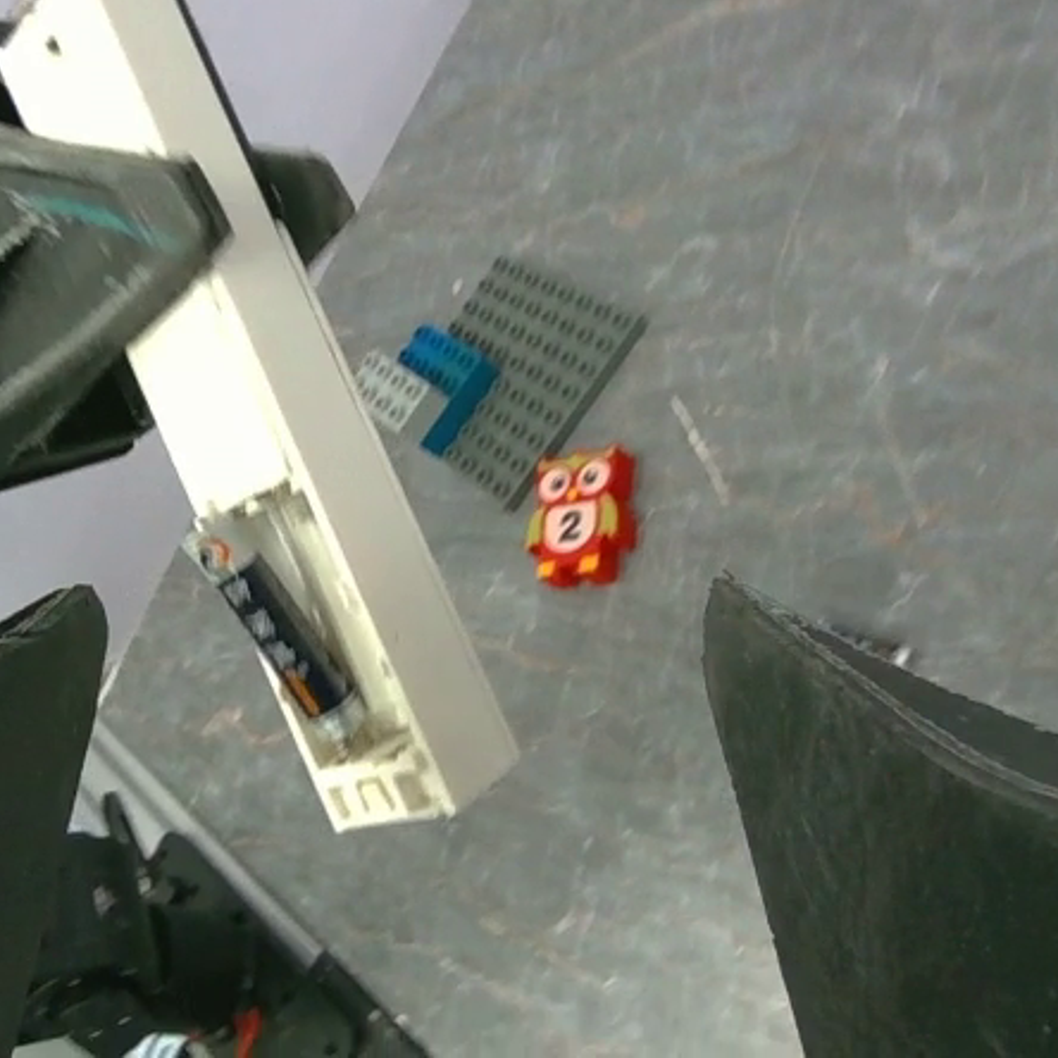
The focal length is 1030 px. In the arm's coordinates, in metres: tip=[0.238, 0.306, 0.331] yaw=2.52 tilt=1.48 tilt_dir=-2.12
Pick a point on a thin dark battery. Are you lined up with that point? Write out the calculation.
Thin dark battery: pixel (320, 687)
Going straight down, the gripper lands at: (980, 917)
Gap right in the picture ≈ -0.027 m
Gap up in the picture ≈ -0.001 m
Picture right, in the arm's axes = (cos(yaw), sin(yaw)) = (cos(2.52), sin(2.52)) = (-0.813, 0.582)
Picture up, in the arm's axes = (-sin(yaw), cos(yaw)) = (-0.582, -0.813)
Move = gap right · picture right + gap up · picture up = -0.027 · (-0.813, 0.582) + (-0.001) · (-0.582, -0.813) = (0.023, -0.015) m
Goal = tip + move = (0.238, 0.306) + (0.023, -0.015) = (0.261, 0.291) m
Length of the move = √(0.023² + (-0.015)²) = 0.027 m
Lined up (within 0.02 m)? 0.027 ≥ 0.02, so no
